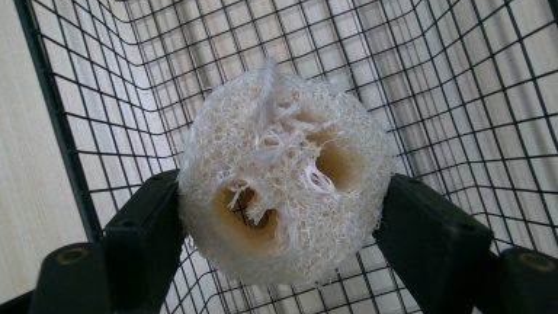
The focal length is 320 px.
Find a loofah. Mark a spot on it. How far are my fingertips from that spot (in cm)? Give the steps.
Where the fingertips would meet: at (274, 185), depth: about 11.2 cm
Loofah: at (285, 173), depth: about 8.0 cm
Forward = object depth - fingertip depth = 8.0 - 11.2 = -3.2 cm
Right of the fingertips: about 0.0 cm
Down from the fingertips: about -0.5 cm
Distance = sqrt(forward^2 + right^2 + down^2) = sqrt((-3.2)^2 + 0.0^2 + (-0.5)^2) = 3.2 cm
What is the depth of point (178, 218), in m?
0.087
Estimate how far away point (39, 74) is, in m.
0.095
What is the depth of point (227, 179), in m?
0.080
